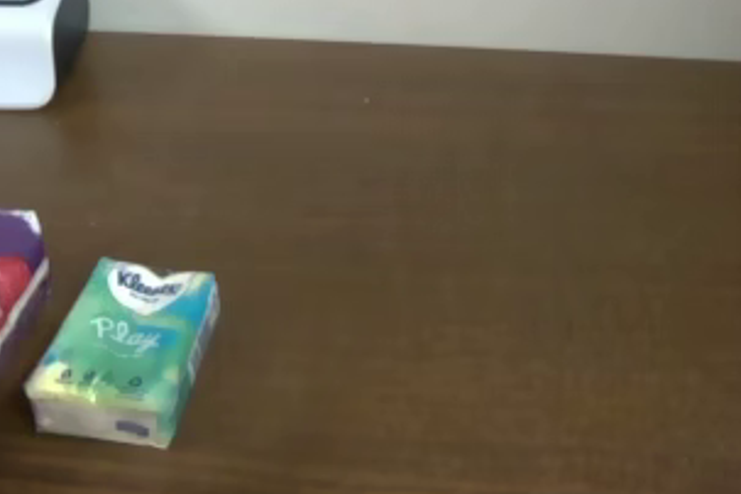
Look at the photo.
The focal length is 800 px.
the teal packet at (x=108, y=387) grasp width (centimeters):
5.5
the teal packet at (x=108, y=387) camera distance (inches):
11.1
